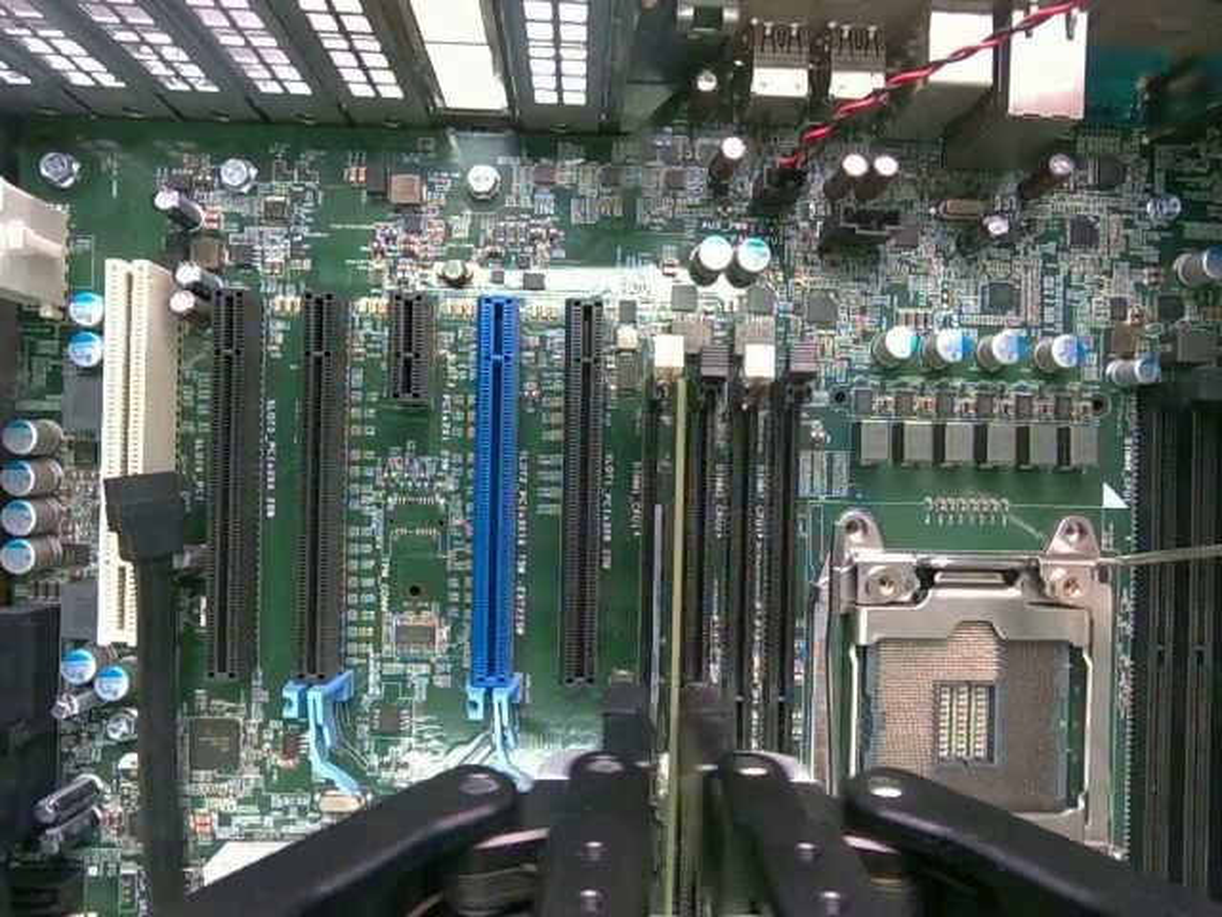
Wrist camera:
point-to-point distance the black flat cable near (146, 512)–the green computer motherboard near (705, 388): 12 centimeters
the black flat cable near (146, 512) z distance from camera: 16 centimeters
